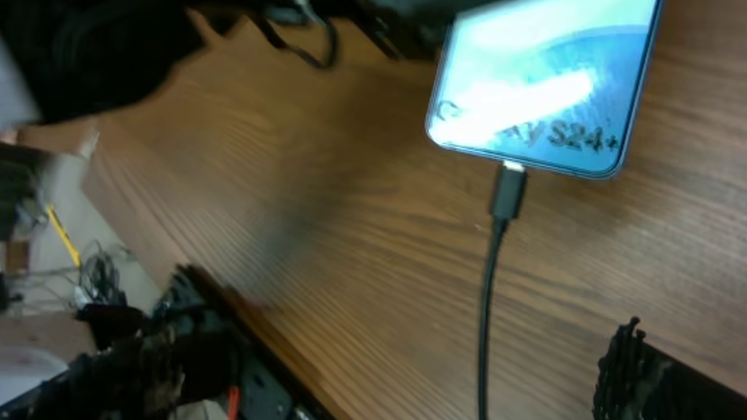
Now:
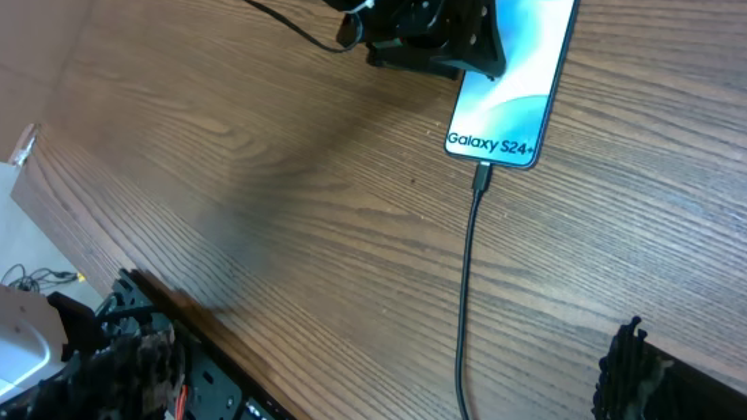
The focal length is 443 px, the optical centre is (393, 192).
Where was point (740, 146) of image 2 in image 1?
out of view
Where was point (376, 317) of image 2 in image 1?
[427, 331]
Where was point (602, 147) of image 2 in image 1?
[691, 155]
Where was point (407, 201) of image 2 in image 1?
[462, 209]
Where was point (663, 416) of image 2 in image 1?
on the gripper
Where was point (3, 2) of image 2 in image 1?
hidden
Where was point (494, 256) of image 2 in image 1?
[559, 275]
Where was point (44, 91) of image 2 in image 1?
hidden
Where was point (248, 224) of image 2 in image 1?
[297, 226]
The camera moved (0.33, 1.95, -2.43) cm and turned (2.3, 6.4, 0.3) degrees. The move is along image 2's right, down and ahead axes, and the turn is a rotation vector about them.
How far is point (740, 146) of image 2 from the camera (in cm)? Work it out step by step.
In image 1: out of view, so can't triangulate
Depth: about 27.2 cm
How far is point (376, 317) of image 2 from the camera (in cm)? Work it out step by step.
In image 1: (427, 331)
Lens distortion: small
With the camera's turn undone = (427, 331) rotated by (-2.3, -6.4, -0.3) degrees = (378, 350)
Disparity in y = 350 - 317 = 33 px
Pixels from centre = 350 - 192 = 158 px
Depth = (focal length * move down - pixels from centre * move ahead) / disparity = (443 * 1.95 - 158 * (-2.43)) / 33 = (863.85 - (-383.94)) / 33 = 1247.79 / 33 = 37.8 cm
